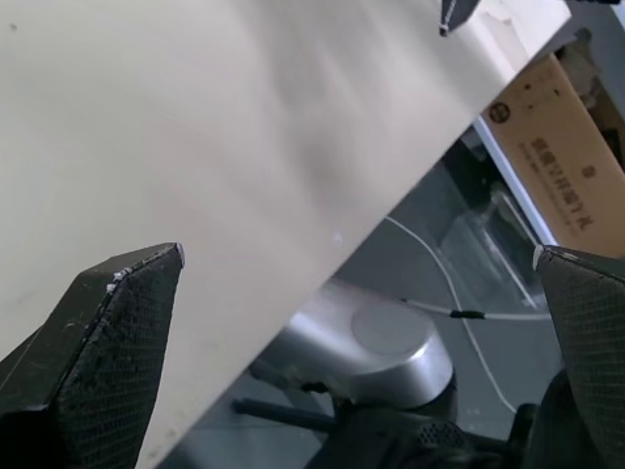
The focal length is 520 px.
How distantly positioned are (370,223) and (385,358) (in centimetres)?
18.3

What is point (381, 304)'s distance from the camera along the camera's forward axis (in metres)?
0.43

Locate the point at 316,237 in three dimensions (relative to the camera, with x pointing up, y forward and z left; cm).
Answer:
(-0.1, 20.5, -0.2)

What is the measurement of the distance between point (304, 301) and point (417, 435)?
0.577 ft

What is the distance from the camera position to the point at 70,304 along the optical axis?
0.07m

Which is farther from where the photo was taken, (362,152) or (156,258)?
(362,152)

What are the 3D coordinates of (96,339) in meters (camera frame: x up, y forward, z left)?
(-0.013, 0.066, 0.027)

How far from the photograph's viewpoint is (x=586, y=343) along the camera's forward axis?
3.37 inches

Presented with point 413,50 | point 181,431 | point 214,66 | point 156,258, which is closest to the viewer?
point 156,258

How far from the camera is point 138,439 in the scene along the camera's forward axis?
78 millimetres

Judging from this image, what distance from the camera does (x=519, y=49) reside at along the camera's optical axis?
46.4 cm

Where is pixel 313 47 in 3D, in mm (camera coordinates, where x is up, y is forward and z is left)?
(90, 247, -1)

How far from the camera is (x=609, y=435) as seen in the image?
0.257ft

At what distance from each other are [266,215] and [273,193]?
0.035ft

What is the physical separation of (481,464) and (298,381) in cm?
17.4

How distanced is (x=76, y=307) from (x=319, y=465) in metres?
0.28

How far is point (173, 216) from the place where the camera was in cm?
16.3

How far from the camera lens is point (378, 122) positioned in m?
0.26

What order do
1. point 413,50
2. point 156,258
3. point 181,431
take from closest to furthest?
1. point 156,258
2. point 181,431
3. point 413,50

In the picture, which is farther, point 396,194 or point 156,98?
point 396,194

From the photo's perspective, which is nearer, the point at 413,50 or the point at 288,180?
the point at 288,180

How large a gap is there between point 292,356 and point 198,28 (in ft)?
0.92

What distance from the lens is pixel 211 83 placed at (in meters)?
0.19
